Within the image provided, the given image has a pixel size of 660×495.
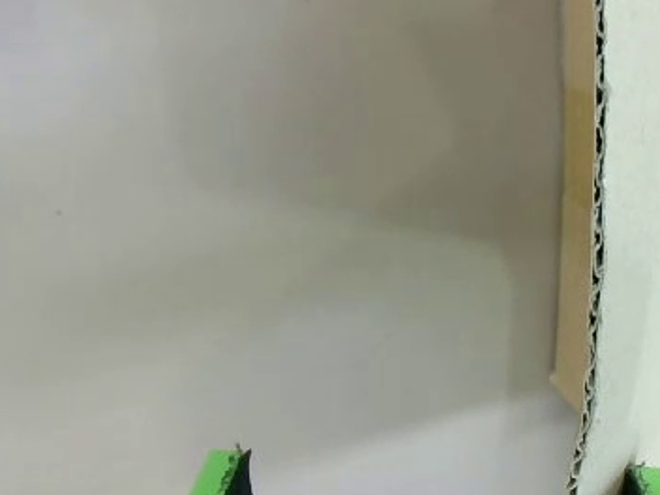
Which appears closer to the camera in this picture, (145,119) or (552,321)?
(145,119)

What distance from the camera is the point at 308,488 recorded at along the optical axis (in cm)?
31.0

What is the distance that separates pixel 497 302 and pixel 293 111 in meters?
0.126

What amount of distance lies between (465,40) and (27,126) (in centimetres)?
16.5

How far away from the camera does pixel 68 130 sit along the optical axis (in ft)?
0.753

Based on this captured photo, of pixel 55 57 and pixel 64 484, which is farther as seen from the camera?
pixel 64 484

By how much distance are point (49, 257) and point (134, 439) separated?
0.089 m

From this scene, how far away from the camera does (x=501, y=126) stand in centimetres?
26.7

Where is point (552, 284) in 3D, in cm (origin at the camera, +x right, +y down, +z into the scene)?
(10.2, 1.6, 30.1)

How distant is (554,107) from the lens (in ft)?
0.882

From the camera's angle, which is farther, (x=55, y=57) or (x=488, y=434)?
(x=488, y=434)

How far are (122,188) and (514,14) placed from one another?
162 millimetres

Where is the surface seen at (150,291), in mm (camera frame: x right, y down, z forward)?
(-70, 16, 259)

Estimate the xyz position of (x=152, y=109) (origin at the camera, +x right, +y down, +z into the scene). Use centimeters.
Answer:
(-6.3, -4.9, 23.5)

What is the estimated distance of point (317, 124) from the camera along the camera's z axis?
0.250m

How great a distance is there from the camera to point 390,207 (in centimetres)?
26.8

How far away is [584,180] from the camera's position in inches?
10.71

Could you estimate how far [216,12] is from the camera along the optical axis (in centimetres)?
22.7

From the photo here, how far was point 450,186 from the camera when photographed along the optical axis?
27.1 centimetres

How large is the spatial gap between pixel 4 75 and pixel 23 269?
0.072 m

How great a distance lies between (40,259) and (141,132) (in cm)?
6.2
